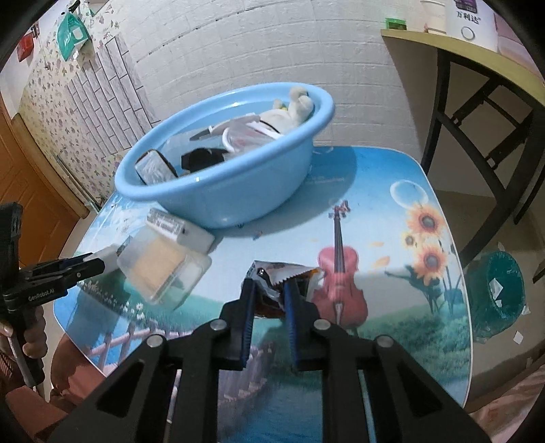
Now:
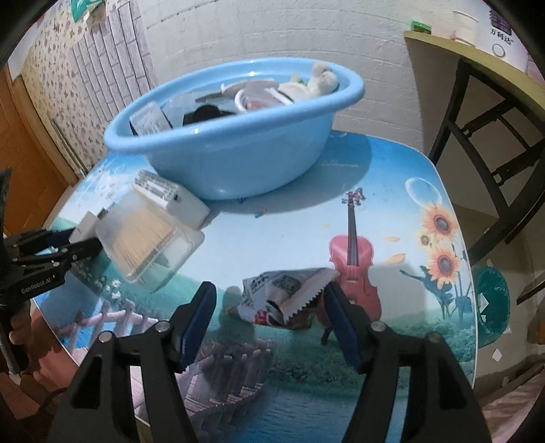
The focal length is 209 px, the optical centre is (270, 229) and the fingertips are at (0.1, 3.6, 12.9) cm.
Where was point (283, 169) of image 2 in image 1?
[272, 195]
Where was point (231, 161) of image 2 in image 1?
[226, 197]
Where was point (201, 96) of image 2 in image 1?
[194, 134]
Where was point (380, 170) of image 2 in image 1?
[365, 179]
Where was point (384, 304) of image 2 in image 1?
[370, 305]
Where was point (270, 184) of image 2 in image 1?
[264, 208]
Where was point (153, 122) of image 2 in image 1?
[155, 168]
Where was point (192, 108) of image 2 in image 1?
[188, 149]
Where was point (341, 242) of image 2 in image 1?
[328, 253]
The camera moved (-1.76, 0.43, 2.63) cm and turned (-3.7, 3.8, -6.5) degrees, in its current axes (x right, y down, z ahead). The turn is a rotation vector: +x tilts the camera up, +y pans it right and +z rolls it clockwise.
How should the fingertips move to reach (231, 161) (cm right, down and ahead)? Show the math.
Match in image 1: (226, 197)
Lens distortion: small
Without the rotation = (226, 197) rotated by (3.7, -3.8, 6.5) degrees = (215, 177)
Disparity in x = 215 - 231 = -16 px
Pixels from centre = 215 - 270 = -55 px
Depth = (focal length × move right - pixels from centre × move ahead) / disparity = (209 × (-1.76) - (-55) × 2.63) / (-16) = (-367.84 - (-144.65)) / (-16) = -223.19 / (-16) = 13.9 cm
Right of the camera ≈ -2.7 cm
Down from the camera ≈ -4.8 cm
Offset = (right, down, depth) - fingertips = (-2.7, -4.8, 13.9) - (0.1, 3.6, 12.9) = (-2.8, -8.4, 1.0) cm
If I closed now, would that point be between the fingertips? no
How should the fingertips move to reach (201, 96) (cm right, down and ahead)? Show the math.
Match in image 1: (194, 134)
Lens distortion: too large to triangulate
Depth by eye ≈ 19.0 cm
Right of the camera ≈ -7.7 cm
Down from the camera ≈ -14.8 cm
Offset = (right, down, depth) - fingertips = (-7.7, -14.8, 19.0) - (0.1, 3.6, 12.9) = (-7.8, -18.4, 6.1) cm
If I closed now, would that point be between the fingertips? no
